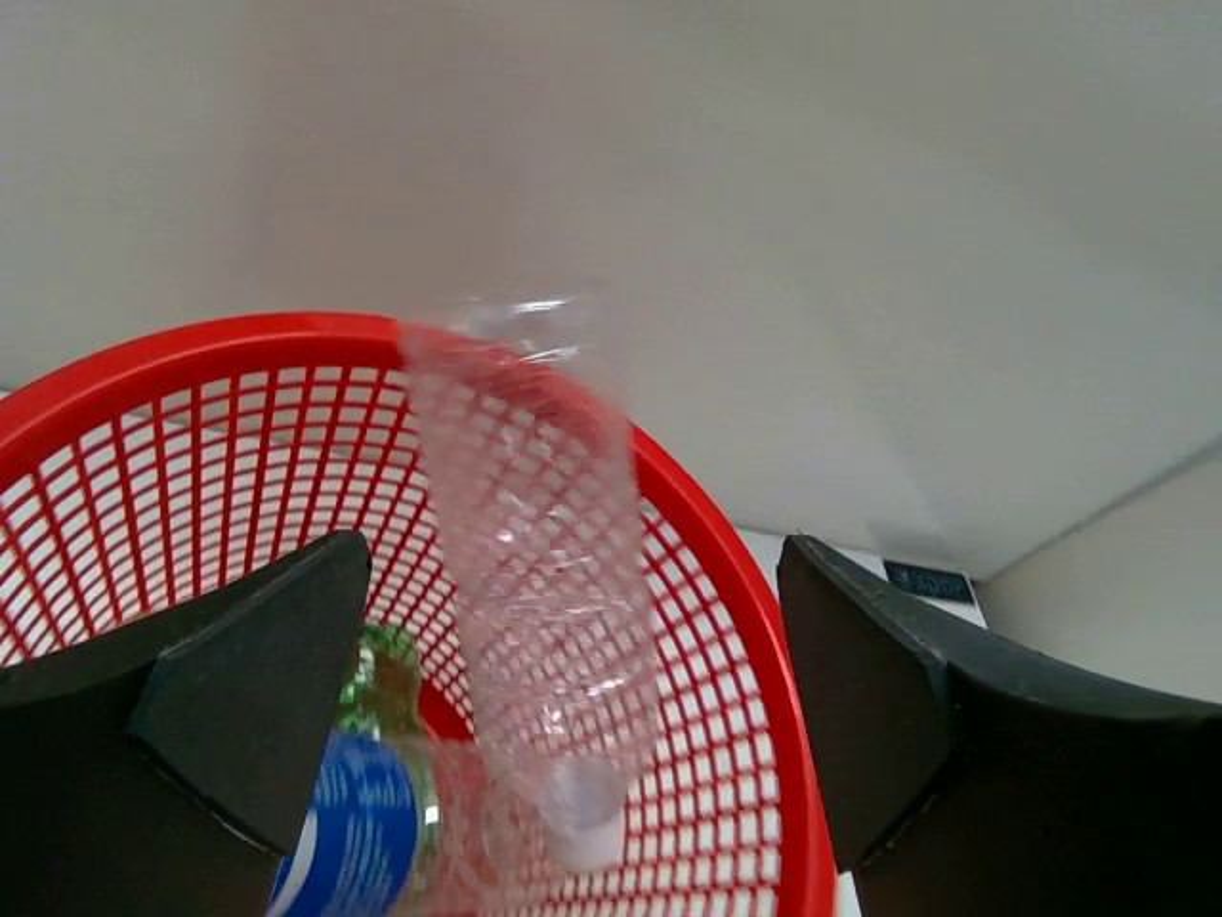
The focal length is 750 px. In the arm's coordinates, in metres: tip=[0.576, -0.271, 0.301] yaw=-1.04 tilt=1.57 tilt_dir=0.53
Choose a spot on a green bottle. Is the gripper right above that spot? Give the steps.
Green bottle: at (388, 661)
Going straight down, the gripper lands at: (369, 756)
Error right in the image ~ 0.016 m
Error up in the image ~ 0.064 m
Image right, in the arm's axes = (cos(yaw), sin(yaw)) = (cos(-1.04), sin(-1.04)) = (0.506, -0.862)
Image up, in the arm's axes = (-sin(yaw), cos(yaw)) = (0.862, 0.506)
Move = error right * image right + error up * image up = 0.016 * (0.506, -0.862) + 0.064 * (0.862, 0.506) = (0.063, 0.019) m
Goal = tip + move = (0.576, -0.271) + (0.063, 0.019) = (0.639, -0.252) m
Length of the move = sqrt(0.063**2 + 0.019**2) = 0.066 m
Lined up (within 0.02 m)? 0.066 >= 0.02, so no
